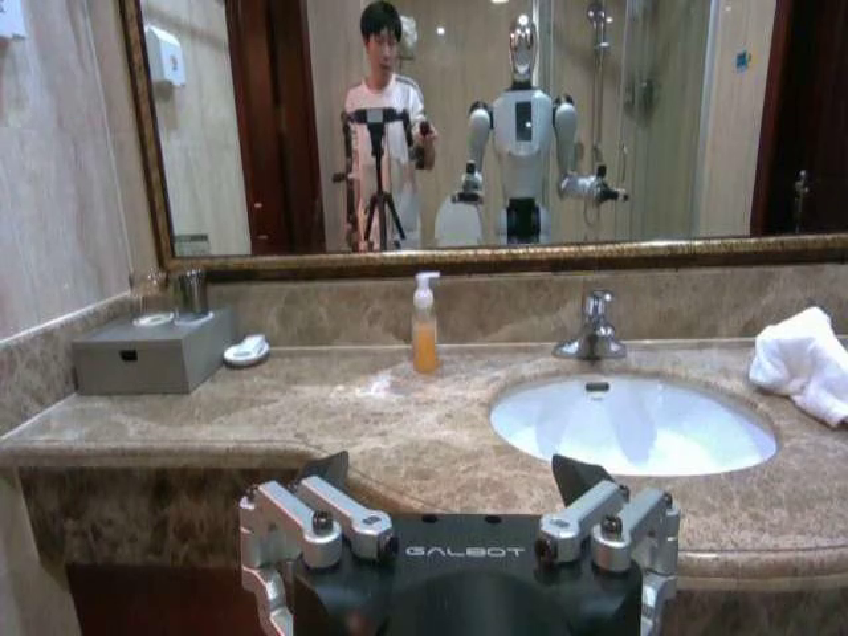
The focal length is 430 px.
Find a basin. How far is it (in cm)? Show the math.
Location: (631, 424)
Edge pixels: (492, 425), (765, 425)
Apparent size = 765 - 492 = 273 px
Physical size: about 44.1 cm
Distance from the camera = focal length * physical size / apparent size = 430 * 44.1 / 273 = 69.5 cm
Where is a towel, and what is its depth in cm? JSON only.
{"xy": [799, 363], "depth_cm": 69.7}
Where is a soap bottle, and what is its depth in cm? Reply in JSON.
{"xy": [425, 358], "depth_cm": 89.2}
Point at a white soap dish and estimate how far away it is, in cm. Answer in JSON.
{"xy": [245, 354], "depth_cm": 97.4}
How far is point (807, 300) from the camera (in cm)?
90.9
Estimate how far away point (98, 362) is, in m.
0.879
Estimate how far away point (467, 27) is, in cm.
305.0
